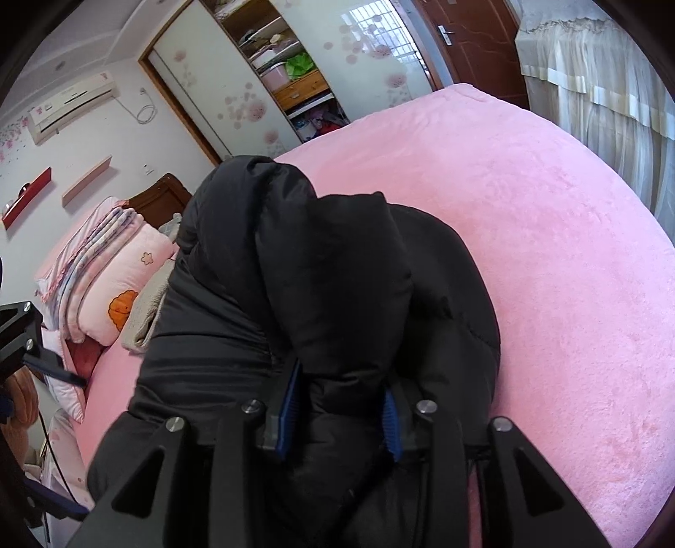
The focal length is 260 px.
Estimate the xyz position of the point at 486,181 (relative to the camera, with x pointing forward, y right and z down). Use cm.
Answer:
(28.3, 19.7, -14.6)

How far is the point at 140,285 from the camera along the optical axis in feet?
2.95

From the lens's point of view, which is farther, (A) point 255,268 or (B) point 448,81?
(B) point 448,81

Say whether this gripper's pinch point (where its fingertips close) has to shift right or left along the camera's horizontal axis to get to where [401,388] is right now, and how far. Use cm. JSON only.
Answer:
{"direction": "right", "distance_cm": 2.2}

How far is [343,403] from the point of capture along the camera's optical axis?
0.09 m

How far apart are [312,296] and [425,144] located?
1.694 feet

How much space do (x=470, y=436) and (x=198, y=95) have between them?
2665 millimetres

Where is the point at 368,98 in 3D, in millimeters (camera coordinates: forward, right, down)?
(1495, 213, -1402)

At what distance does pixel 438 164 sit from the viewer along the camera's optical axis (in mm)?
374

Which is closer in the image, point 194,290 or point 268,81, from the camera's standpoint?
point 194,290

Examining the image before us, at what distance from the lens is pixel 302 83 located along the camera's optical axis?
1.52m

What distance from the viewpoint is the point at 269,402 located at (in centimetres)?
7.8

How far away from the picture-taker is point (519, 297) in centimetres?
17.1

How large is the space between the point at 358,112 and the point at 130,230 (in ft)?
5.58

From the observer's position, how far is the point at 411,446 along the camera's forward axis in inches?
2.41

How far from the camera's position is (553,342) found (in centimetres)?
13.4

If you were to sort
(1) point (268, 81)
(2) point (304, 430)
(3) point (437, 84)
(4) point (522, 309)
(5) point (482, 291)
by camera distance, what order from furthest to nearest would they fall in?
1. (1) point (268, 81)
2. (3) point (437, 84)
3. (4) point (522, 309)
4. (5) point (482, 291)
5. (2) point (304, 430)

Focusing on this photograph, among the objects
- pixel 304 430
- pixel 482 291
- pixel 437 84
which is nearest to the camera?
pixel 304 430

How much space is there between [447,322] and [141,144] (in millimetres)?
2438

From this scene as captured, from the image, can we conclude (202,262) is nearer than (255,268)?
No

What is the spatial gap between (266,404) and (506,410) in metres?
0.15

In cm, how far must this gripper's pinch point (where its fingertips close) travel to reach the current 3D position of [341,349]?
3.9

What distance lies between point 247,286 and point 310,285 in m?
0.03

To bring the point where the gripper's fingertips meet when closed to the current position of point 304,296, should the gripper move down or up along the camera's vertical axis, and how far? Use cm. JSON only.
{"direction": "up", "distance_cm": 3.4}

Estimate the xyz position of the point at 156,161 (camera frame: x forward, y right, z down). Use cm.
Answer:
(155.2, -152.0, -107.8)

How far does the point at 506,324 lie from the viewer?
16.5 centimetres

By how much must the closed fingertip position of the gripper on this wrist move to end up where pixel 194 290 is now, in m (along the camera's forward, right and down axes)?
(0.004, -0.085, -0.036)
